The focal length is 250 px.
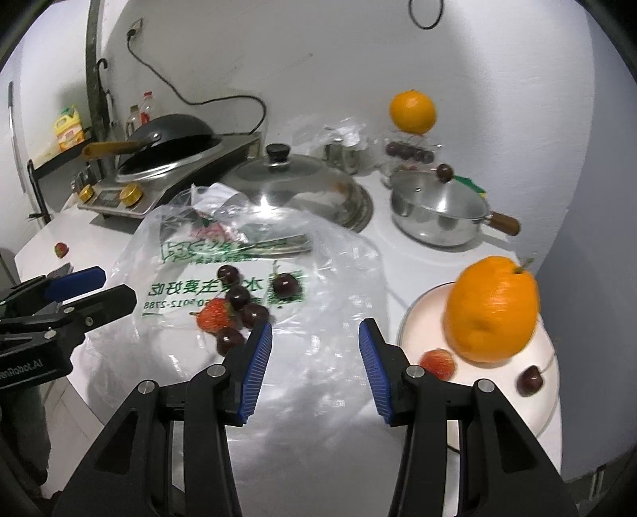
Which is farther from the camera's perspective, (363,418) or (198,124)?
(198,124)

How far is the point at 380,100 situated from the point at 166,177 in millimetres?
501

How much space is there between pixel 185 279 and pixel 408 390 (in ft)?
0.937

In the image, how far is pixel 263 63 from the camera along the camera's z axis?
492 millimetres

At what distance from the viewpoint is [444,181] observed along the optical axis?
1.040 ft

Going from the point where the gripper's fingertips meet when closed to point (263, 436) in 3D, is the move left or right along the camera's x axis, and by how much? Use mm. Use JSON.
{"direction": "left", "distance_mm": 41}

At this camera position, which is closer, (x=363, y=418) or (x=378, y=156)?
(x=363, y=418)

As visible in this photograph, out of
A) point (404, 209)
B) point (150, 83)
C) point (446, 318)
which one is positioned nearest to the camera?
point (446, 318)

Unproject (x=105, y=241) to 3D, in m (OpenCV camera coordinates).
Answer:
(-0.409, -0.037, 0.346)

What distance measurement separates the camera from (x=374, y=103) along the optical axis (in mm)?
497

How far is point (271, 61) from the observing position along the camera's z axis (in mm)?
484

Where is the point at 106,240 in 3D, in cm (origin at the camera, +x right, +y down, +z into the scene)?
(-41.2, -4.0, 35.0)

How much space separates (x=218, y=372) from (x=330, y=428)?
0.430 feet

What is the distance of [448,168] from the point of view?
30.3cm

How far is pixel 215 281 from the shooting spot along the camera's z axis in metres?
0.277

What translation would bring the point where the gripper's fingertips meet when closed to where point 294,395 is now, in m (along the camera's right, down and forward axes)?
(-0.018, 0.073, 0.046)

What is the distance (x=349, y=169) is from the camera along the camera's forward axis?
1.756ft

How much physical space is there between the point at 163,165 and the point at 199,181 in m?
0.082

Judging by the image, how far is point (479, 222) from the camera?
290 millimetres

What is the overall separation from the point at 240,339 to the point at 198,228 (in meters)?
0.182

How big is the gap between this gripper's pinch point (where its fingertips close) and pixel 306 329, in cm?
10.1

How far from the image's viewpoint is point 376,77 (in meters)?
0.453

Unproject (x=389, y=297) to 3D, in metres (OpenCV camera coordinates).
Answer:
(0.082, 0.041, 0.261)

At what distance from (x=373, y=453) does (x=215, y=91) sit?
859 mm

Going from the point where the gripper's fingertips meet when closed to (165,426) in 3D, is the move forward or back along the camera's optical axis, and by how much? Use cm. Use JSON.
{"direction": "back", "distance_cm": 7.6}

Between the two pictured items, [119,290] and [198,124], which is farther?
[198,124]

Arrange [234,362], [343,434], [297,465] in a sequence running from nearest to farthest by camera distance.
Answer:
[234,362], [297,465], [343,434]
